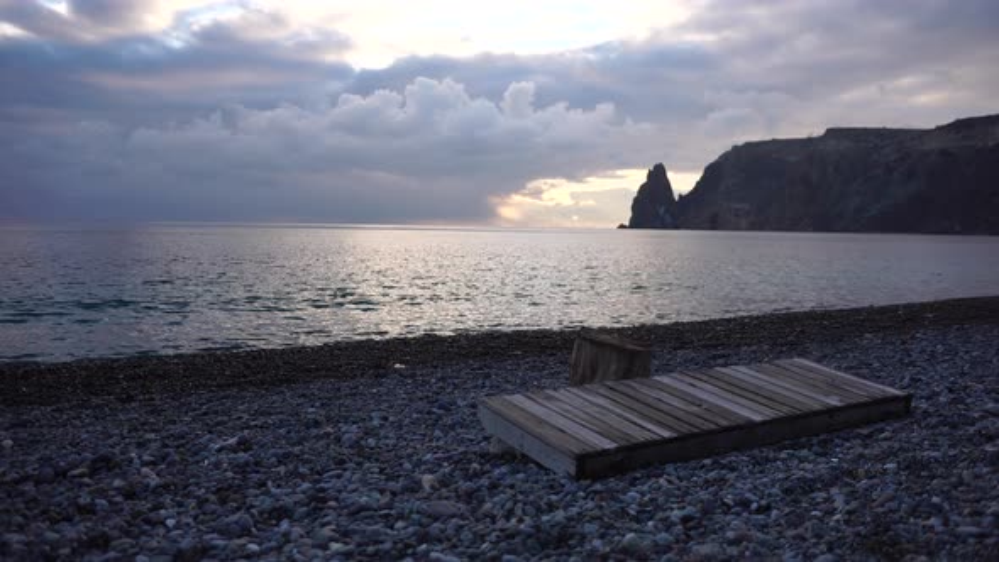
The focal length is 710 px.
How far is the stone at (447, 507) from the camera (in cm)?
652.3
